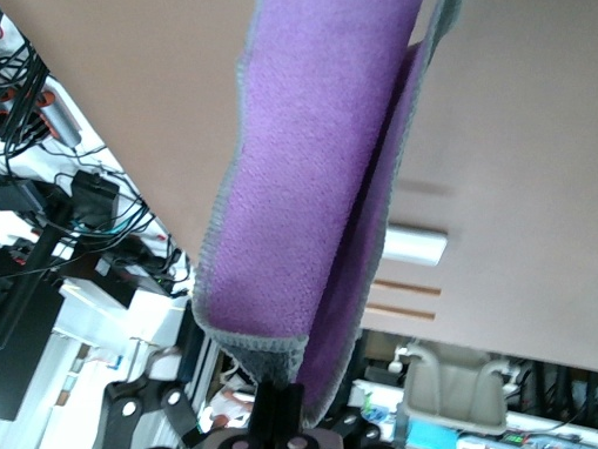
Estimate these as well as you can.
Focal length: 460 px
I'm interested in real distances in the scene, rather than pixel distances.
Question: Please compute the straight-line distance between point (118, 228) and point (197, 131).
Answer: It's about 0.462 m.

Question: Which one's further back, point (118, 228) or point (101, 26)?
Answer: The more distant is point (118, 228).

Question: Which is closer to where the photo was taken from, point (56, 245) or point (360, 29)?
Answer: That's point (360, 29).

